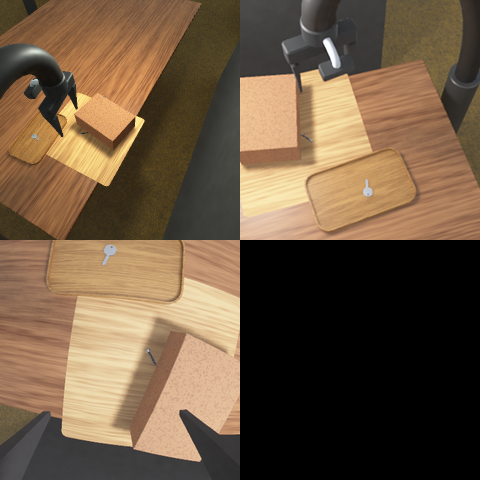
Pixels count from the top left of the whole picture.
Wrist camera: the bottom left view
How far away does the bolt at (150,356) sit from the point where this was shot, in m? 0.330 meters.
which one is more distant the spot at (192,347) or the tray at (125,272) The tray at (125,272).
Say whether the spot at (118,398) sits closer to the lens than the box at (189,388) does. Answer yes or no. No.
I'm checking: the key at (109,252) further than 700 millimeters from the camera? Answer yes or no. No.
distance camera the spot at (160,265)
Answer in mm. 303 millimeters.
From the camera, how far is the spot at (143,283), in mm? 308 millimeters.
